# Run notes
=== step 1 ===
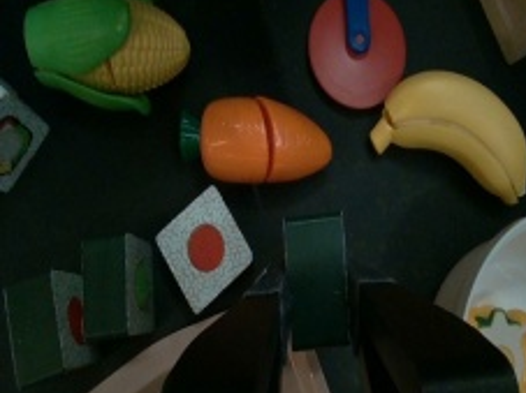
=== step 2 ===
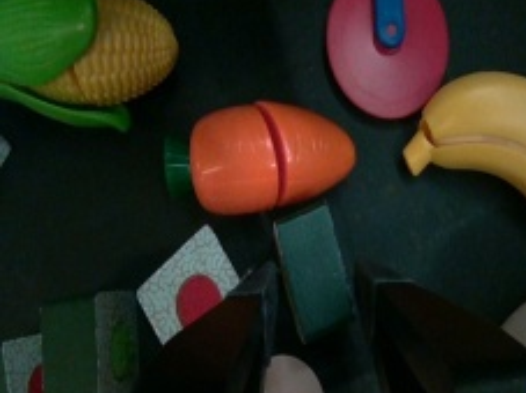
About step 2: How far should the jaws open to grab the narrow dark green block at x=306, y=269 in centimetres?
2.1 cm
